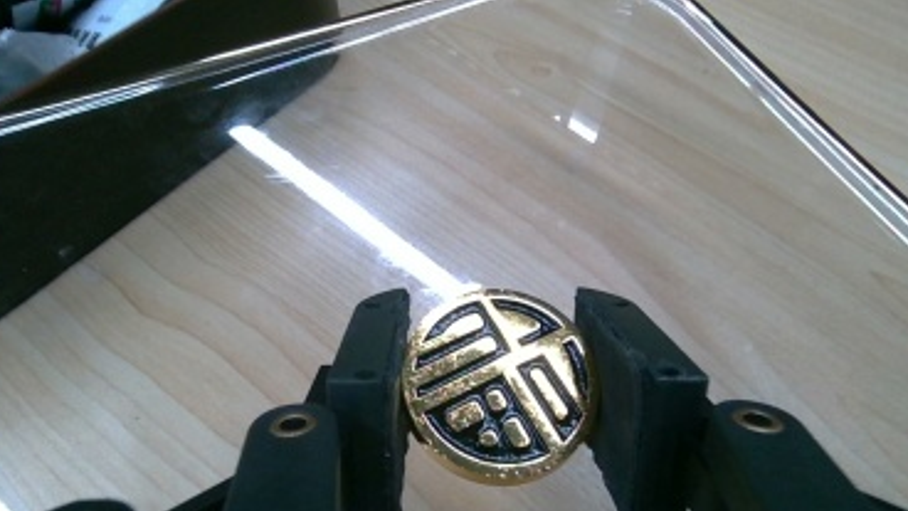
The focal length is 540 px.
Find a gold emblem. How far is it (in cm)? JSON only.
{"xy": [499, 398], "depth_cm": 8.7}
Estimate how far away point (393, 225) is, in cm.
20.7
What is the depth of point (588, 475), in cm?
16.7
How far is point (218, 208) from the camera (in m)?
0.208
